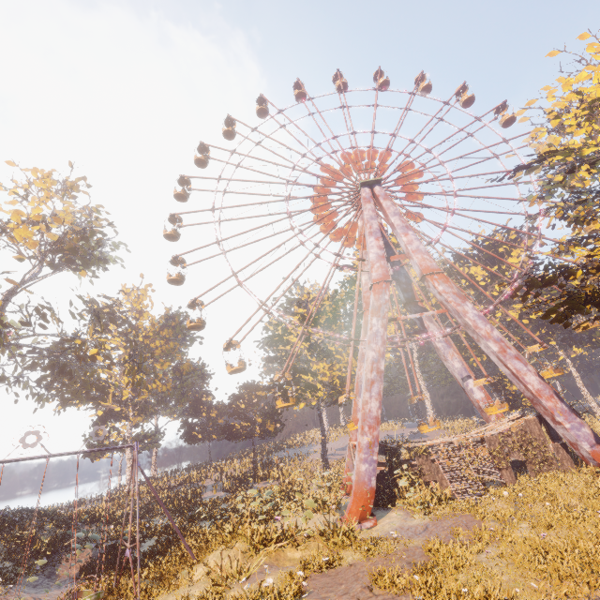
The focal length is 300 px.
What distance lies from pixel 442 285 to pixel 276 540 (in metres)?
20.1

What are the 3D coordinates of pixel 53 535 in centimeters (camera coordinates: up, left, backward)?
(-1535, 1602, -1953)

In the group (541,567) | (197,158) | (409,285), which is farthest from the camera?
(197,158)

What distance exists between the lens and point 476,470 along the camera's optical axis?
18.3 meters

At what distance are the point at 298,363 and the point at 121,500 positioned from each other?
87.4ft

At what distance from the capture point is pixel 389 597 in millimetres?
9320

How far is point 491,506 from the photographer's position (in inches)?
641

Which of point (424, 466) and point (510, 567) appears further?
point (424, 466)

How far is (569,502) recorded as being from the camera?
15.1 m

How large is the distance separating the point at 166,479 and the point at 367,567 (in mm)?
44484

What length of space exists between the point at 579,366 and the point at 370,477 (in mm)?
65111

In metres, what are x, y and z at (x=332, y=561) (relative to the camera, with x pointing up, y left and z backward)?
(-10.35, -1.28, -11.89)

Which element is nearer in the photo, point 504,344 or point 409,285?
point 504,344

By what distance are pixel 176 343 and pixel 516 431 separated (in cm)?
4313

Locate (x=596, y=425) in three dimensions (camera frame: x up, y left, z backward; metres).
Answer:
(-14.01, -33.23, -33.59)

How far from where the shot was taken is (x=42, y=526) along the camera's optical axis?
19.9m

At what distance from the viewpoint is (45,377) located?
38.8 meters

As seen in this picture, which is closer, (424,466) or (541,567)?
(541,567)

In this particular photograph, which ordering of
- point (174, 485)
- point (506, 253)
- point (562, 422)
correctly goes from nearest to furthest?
point (562, 422)
point (174, 485)
point (506, 253)

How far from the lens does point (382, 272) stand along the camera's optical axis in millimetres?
24812

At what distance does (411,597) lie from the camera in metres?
8.60

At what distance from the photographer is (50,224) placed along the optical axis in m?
33.0

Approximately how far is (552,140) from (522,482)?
67.6 ft
